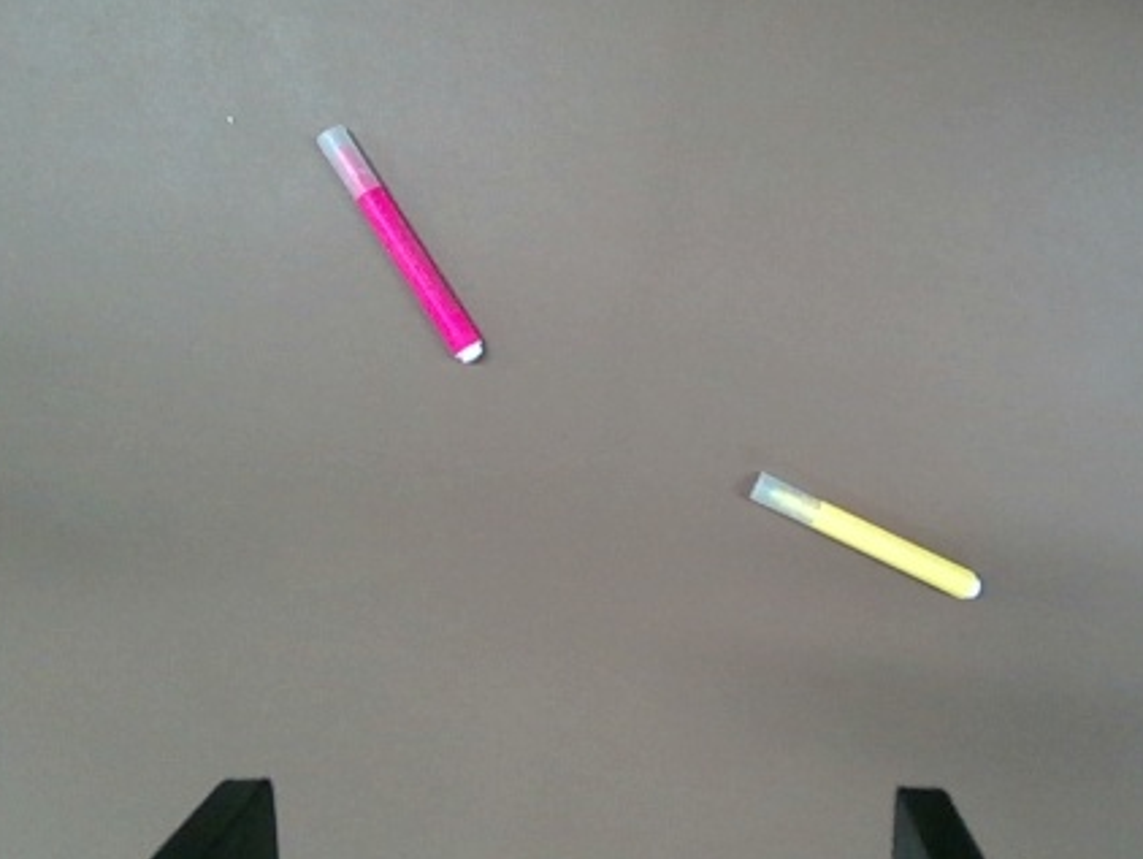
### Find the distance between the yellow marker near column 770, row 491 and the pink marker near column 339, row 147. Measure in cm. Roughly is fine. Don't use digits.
twenty-eight centimetres

